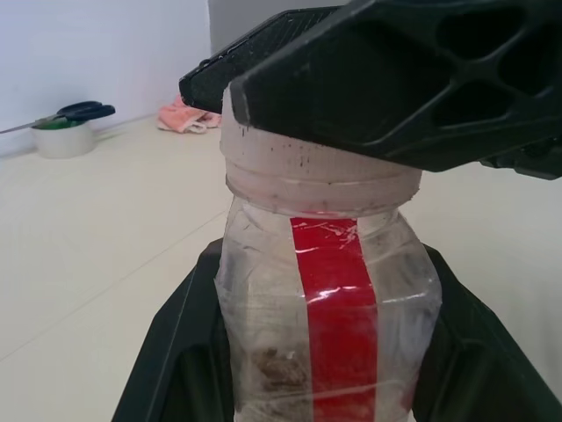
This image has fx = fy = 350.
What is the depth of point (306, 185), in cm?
5.7
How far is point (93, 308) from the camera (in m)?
0.268
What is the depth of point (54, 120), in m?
0.528
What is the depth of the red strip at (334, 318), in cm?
5.7
